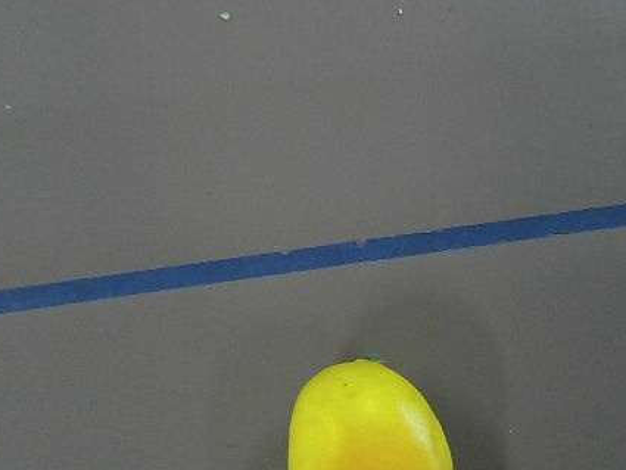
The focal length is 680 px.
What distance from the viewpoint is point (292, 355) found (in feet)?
0.968

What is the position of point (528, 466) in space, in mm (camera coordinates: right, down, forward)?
(91, 98, 288)

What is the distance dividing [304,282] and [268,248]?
2.1 centimetres

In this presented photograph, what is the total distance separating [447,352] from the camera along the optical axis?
0.962ft

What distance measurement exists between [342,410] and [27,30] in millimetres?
217

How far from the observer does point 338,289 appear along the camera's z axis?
11.68 inches

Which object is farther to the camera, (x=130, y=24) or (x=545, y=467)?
(x=130, y=24)

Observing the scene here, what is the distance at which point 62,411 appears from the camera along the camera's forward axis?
296mm

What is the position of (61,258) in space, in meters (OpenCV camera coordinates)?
(-0.108, 0.010, 0.301)

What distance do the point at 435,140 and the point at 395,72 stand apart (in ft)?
0.117

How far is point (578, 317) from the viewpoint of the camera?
0.293m

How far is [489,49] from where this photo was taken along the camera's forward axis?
304 mm

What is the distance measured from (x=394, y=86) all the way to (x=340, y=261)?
8.2cm

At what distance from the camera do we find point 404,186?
0.300 m

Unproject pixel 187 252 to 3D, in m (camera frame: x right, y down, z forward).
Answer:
(-0.054, 0.007, 0.300)

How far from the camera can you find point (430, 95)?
30.3 centimetres

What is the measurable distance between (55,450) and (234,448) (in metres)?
0.074

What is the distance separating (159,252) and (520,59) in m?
0.182

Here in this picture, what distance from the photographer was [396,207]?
0.981ft
